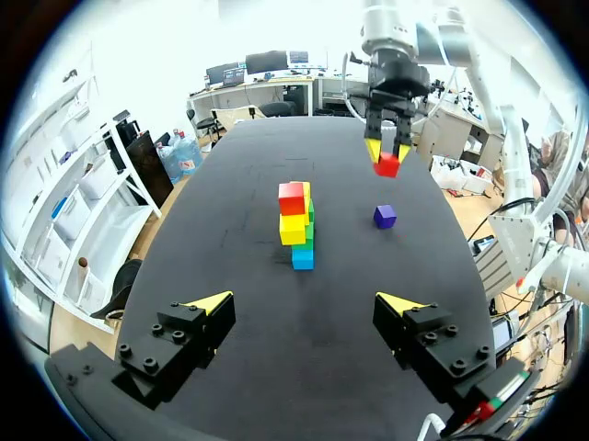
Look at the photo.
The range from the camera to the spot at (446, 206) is 37.4 cm.
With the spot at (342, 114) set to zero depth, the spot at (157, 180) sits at -81.0 cm.
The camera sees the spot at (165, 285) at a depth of 26.9 cm.
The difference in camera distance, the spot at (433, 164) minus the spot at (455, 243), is 126.4 cm.
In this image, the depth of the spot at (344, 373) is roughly 18.9 cm.
